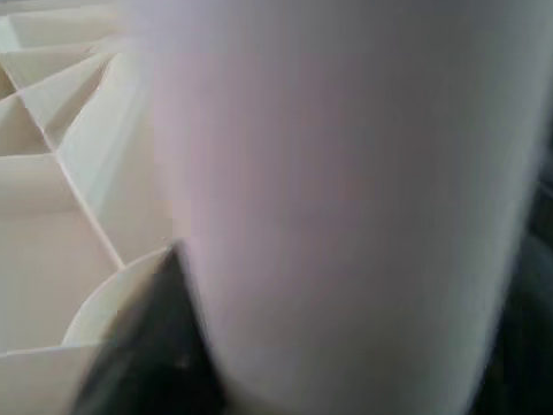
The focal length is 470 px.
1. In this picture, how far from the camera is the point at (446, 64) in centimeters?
4.7 centimetres
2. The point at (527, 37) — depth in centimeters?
4.9 centimetres
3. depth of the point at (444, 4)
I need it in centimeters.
4.4 centimetres
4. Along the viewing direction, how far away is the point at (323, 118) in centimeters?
5.3 centimetres
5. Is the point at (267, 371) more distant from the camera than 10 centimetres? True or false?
False
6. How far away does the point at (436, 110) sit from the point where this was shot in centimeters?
5.0 centimetres
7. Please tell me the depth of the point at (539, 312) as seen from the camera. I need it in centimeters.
6.0 centimetres
